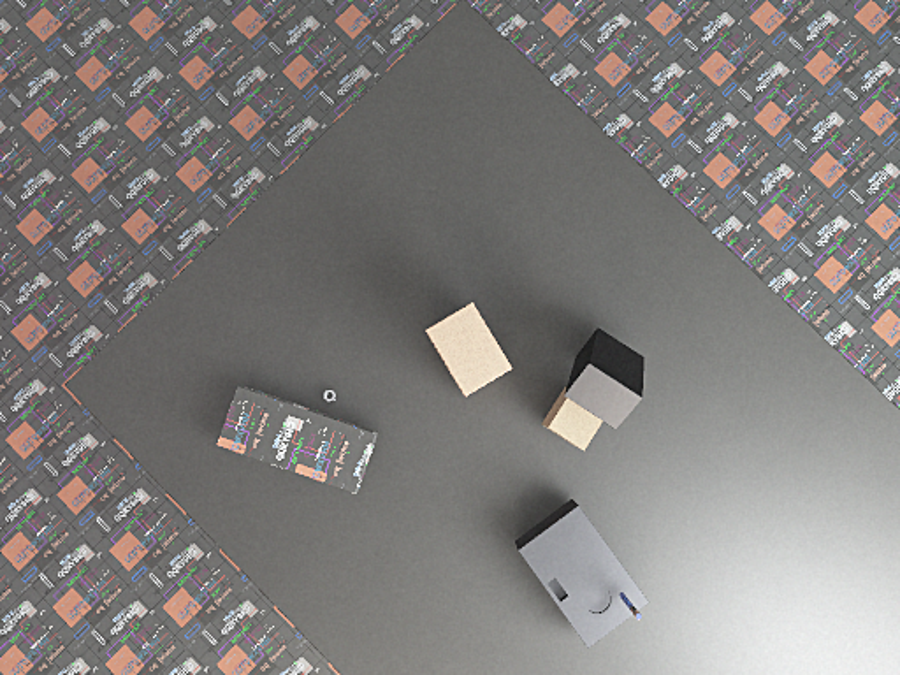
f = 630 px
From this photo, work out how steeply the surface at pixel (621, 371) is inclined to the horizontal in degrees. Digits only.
58
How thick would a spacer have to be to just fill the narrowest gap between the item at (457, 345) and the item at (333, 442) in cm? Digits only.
11.3
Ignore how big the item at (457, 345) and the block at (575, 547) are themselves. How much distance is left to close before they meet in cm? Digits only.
17.5
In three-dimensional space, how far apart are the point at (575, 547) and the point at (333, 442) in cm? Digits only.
30.8
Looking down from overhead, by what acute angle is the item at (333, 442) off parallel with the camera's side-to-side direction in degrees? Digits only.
19
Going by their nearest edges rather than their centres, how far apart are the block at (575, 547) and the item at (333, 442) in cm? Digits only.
20.0
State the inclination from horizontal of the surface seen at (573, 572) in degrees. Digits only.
0
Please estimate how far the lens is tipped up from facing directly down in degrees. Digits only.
4
